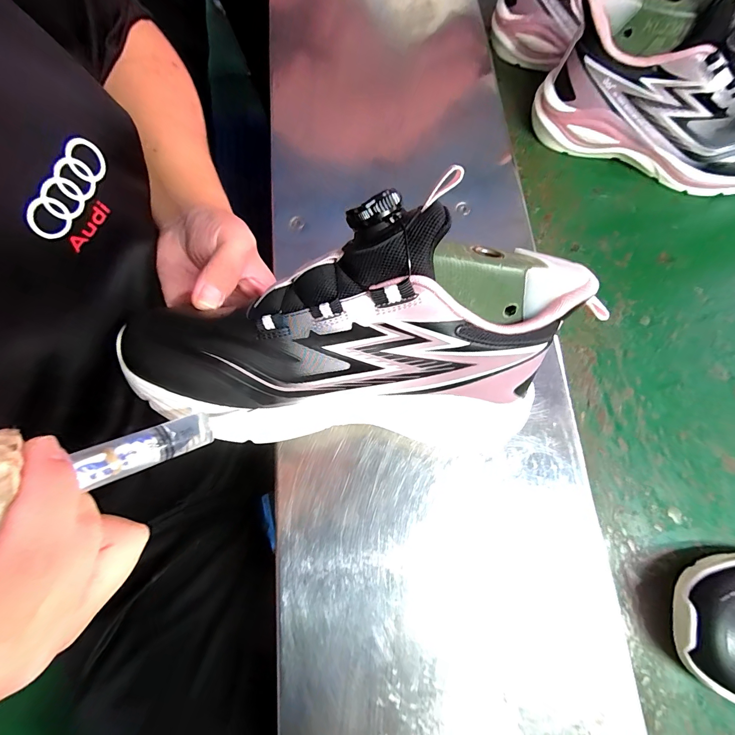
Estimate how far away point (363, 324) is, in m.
0.17
